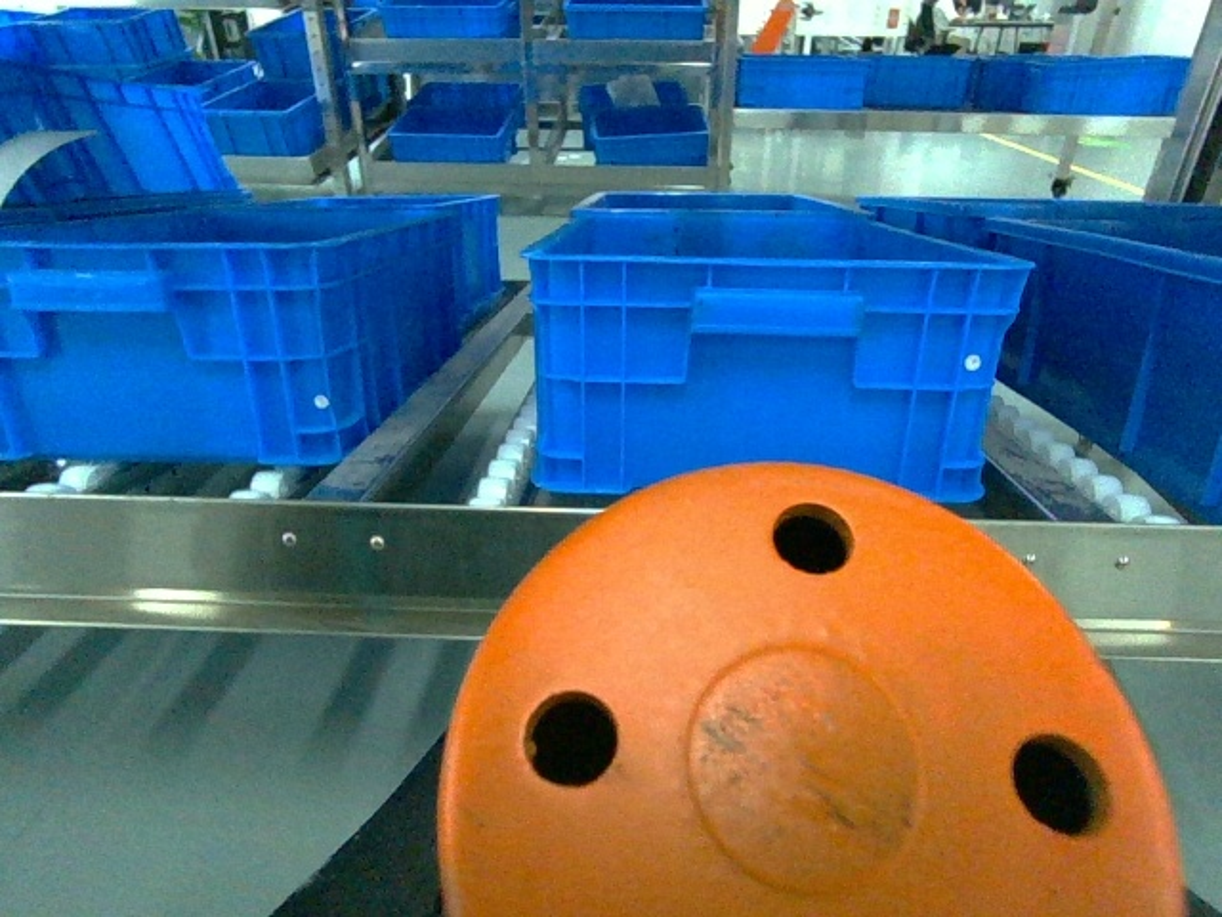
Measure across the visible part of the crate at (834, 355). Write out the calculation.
True size ≈ 29.8 cm
Opposite edges: (537, 348), (995, 360)
Size in the image = √((995 - 537)² + (360 - 348)²) = 458 px
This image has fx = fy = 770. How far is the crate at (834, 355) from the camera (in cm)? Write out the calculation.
Distance = focal length × true size / size in the image = 770 × 29.8 / 458 = 50.1 cm
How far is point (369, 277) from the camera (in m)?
0.612
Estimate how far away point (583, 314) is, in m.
0.483
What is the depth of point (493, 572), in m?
0.494
